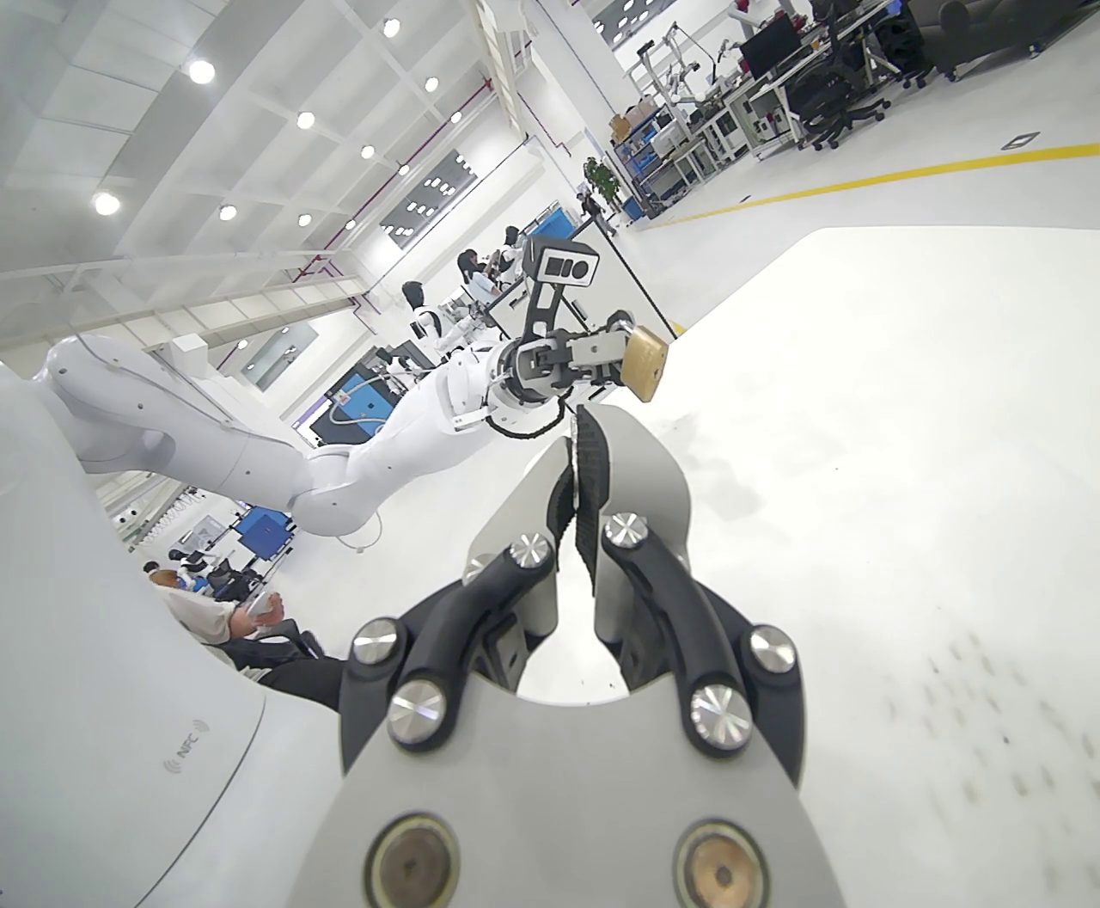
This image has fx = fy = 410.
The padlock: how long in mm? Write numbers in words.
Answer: fifty millimetres
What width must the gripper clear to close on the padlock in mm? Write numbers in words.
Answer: thirty-two millimetres
